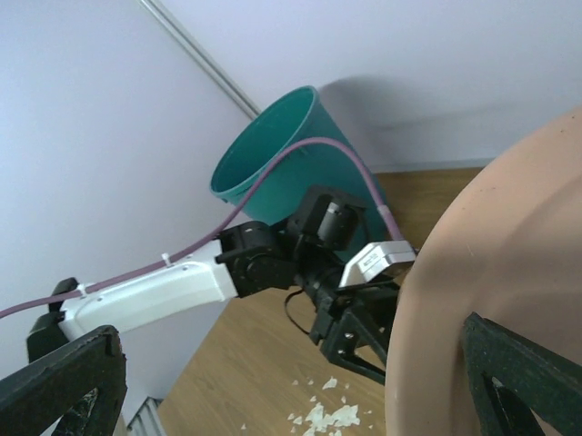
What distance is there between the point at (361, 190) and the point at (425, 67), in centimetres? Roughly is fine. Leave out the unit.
21
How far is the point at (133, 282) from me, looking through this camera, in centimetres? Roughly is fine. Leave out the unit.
39
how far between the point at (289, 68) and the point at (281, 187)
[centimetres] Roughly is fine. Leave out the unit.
33
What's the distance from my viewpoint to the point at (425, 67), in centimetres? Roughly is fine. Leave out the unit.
54
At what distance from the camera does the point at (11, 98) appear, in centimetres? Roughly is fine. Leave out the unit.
66
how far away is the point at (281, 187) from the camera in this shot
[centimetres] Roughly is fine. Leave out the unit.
53
